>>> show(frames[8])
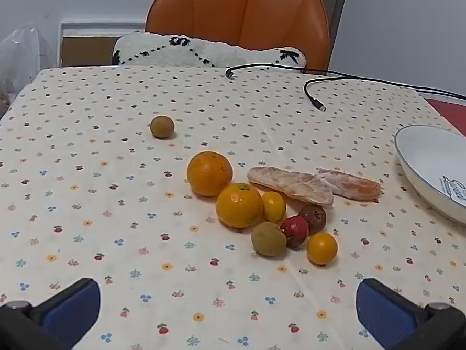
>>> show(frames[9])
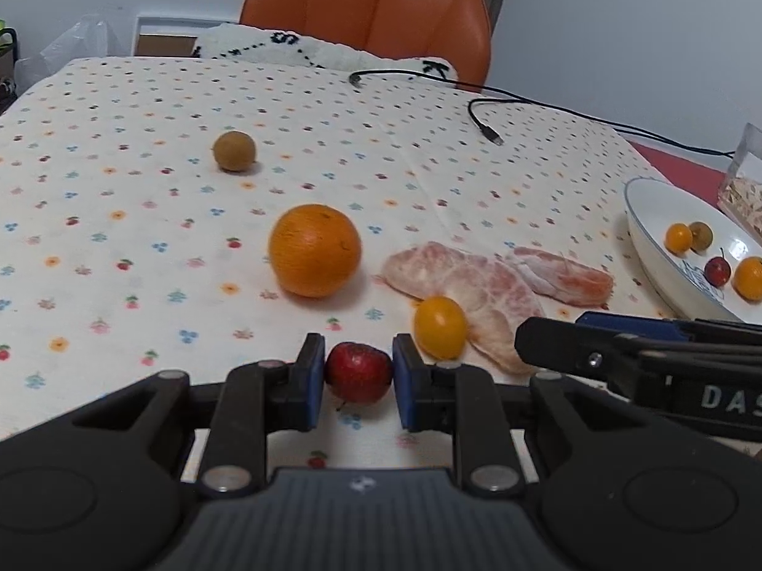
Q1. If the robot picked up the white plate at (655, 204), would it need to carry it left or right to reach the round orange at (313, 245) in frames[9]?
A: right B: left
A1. B

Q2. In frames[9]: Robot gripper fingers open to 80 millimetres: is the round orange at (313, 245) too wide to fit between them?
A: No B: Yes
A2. A

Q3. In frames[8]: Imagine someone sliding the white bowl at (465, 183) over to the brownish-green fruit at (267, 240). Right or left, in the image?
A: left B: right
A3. A

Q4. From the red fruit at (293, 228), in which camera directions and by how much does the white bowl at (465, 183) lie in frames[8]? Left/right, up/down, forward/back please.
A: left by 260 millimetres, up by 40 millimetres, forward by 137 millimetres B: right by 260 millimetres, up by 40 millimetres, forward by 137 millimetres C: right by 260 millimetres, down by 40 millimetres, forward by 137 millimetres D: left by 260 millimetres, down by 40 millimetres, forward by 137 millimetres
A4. B

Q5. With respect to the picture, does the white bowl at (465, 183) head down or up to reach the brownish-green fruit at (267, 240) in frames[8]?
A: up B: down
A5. B

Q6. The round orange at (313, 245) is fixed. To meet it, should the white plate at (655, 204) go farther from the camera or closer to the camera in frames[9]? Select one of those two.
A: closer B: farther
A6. A

